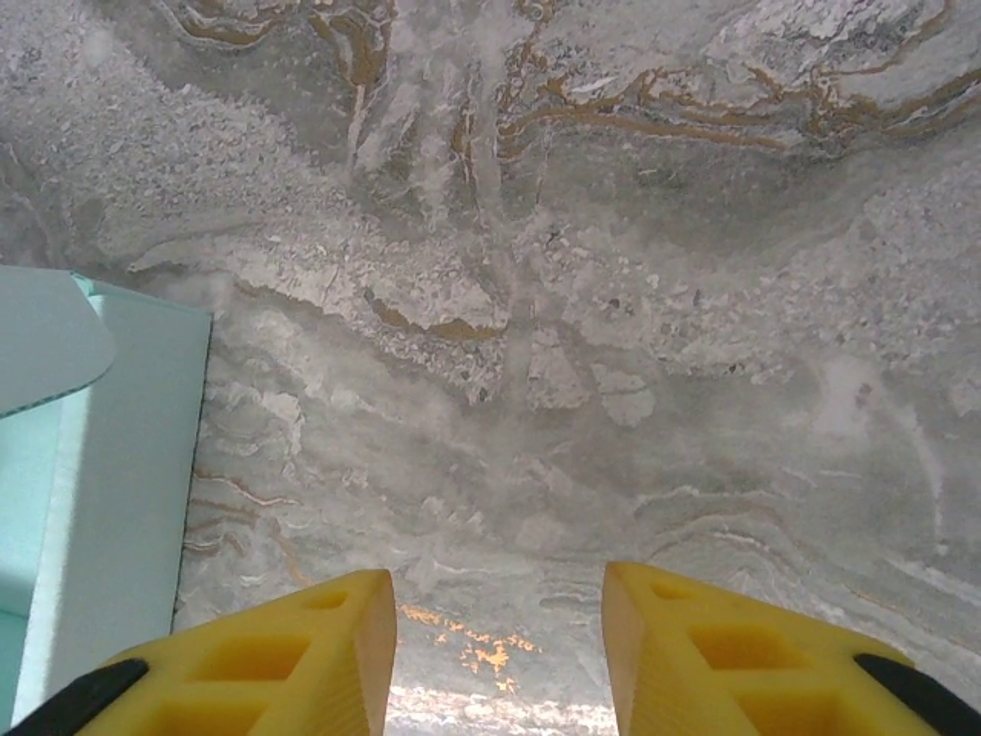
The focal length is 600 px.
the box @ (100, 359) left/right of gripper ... left
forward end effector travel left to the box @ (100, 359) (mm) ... 34
